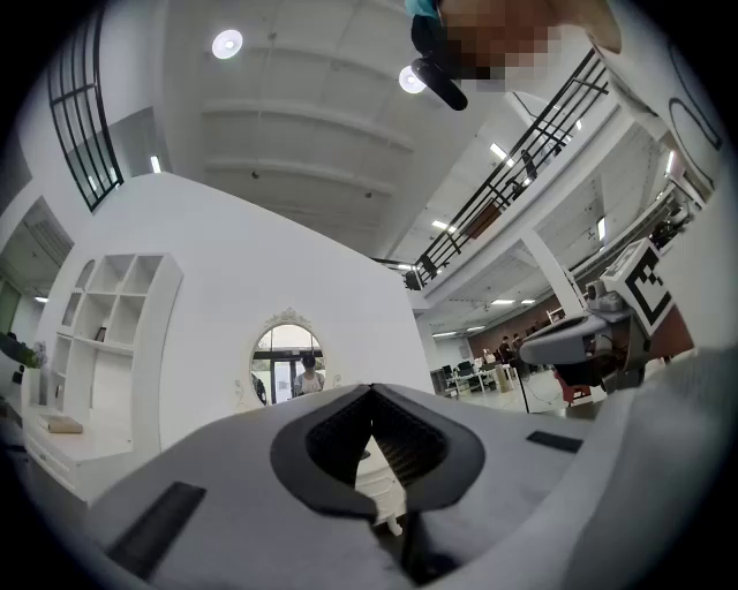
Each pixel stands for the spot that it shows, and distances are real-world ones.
distance point (x=426, y=252) and point (x=498, y=251)
Write numbers in words.
Answer: two hundred four centimetres
Work out how much farther point (x=498, y=251) lies from the camera than point (x=492, y=411) does. Write numbers in words.
Answer: two hundred thirty-eight centimetres
How far away from the viewer does point (x=270, y=175) sit? Write numbers in words.
Answer: three hundred fifty-two centimetres
I want to know how far point (x=501, y=201) is from the camera. Write numbers in words.
Answer: two hundred fifty-two centimetres
What is the depth value of point (x=476, y=376)? Write numbers in words.
Answer: five hundred sixty-six centimetres
Which is the closer of the two, point (x=426, y=252) or point (x=370, y=274)?
Answer: point (x=370, y=274)
